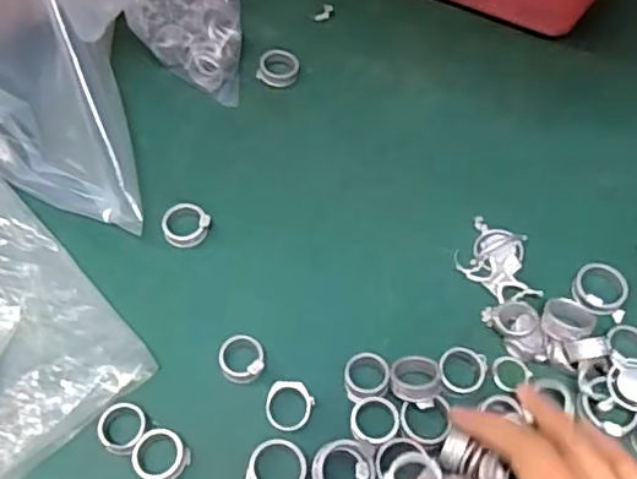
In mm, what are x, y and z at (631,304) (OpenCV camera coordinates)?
(166, 34, 373)

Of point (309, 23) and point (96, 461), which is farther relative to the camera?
point (309, 23)

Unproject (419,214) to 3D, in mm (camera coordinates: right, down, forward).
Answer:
(59, -14, 404)

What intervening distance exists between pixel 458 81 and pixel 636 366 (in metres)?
0.204

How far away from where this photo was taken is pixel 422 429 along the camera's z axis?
13.04 inches

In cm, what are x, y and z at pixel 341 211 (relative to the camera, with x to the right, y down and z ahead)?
(1.3, -1.7, 40.8)

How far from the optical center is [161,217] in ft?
1.289

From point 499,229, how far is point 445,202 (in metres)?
0.035

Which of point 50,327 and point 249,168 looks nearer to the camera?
point 50,327

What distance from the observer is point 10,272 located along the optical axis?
1.224 ft

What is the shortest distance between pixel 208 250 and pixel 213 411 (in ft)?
0.305

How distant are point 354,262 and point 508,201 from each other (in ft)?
0.325

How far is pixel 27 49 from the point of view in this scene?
0.409m

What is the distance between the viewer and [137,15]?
444mm

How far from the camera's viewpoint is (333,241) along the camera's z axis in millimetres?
397

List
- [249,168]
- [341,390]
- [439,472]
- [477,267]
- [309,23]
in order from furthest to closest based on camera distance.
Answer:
[309,23] → [249,168] → [477,267] → [341,390] → [439,472]

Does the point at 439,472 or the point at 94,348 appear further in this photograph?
the point at 94,348

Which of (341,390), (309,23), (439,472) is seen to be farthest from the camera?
(309,23)

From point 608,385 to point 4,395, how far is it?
29.5 cm

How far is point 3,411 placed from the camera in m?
0.335

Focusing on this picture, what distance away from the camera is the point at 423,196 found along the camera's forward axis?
410 millimetres

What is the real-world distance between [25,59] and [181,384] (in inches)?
8.60

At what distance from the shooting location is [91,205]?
1.306 ft
